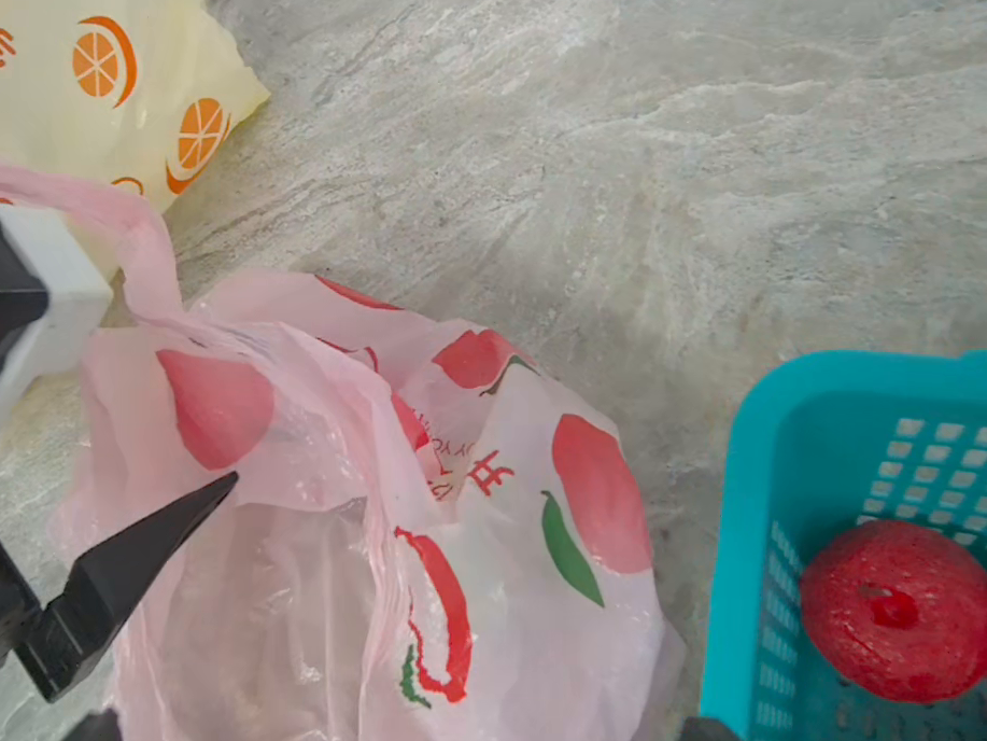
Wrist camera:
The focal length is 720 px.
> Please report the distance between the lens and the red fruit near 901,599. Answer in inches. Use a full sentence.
From where the picture was taken, the red fruit near 901,599 is about 10 inches away.
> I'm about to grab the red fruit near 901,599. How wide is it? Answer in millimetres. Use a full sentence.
To grasp the red fruit near 901,599, the gripper must open about 59 millimetres.
